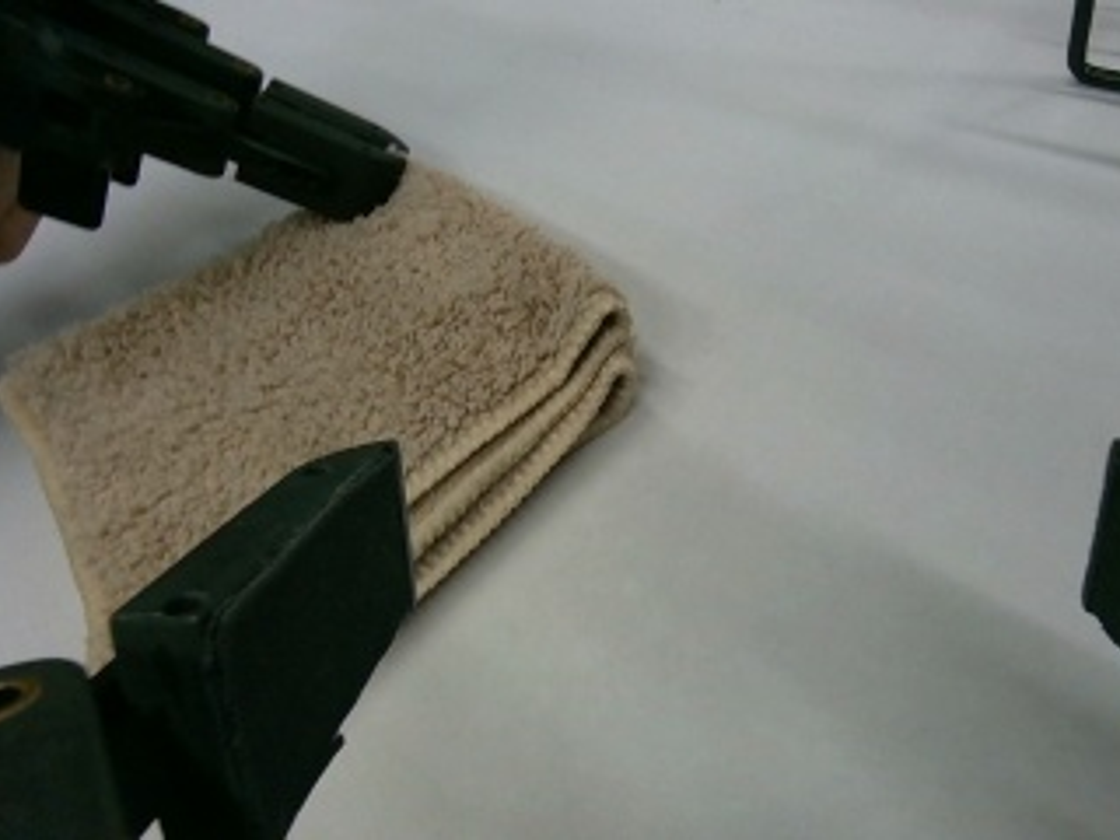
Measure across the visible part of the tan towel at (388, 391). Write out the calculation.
Physical size: about 13.6 cm
Endpoints: (62, 526), (619, 297)
Size in the image = sqrt((619 - 62)^2 + (526 - 297)^2) = 602 px
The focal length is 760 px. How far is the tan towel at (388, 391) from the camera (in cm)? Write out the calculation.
Distance from the camera = focal length * physical size / size in the image = 760 * 13.6 / 602 = 17.2 cm
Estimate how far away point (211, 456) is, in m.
0.173
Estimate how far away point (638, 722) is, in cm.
13.2
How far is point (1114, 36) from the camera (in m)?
0.197
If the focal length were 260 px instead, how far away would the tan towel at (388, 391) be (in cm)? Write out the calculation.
Distance from the camera = focal length * physical size / size in the image = 260 * 13.6 / 602 = 5.9 cm
